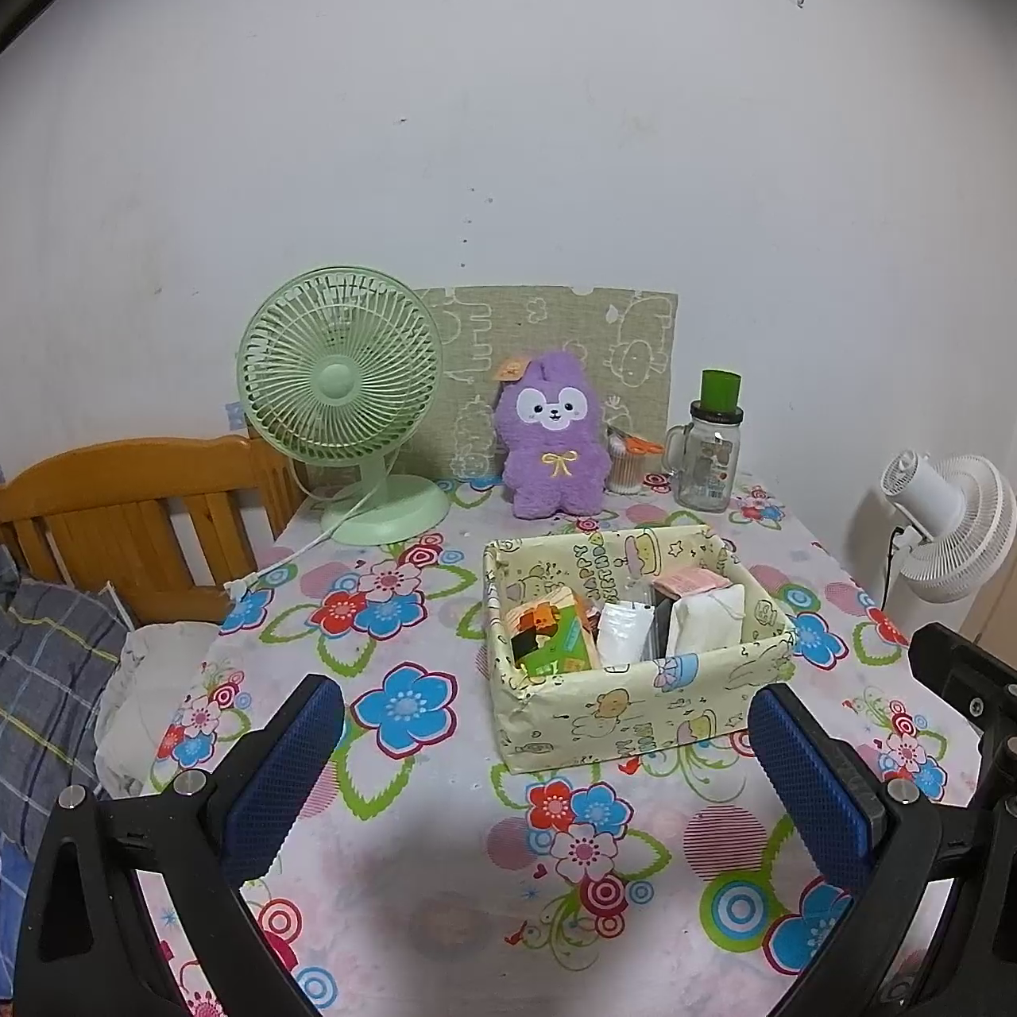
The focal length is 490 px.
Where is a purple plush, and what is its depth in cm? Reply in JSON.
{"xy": [547, 419], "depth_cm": 59.7}
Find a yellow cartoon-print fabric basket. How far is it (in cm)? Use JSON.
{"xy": [658, 703], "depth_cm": 27.7}
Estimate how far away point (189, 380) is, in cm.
59.0
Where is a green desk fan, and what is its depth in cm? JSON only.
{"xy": [340, 355], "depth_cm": 41.0}
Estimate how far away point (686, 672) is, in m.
0.268
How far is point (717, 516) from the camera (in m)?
0.629
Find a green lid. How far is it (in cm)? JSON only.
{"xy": [720, 387], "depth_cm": 56.7}
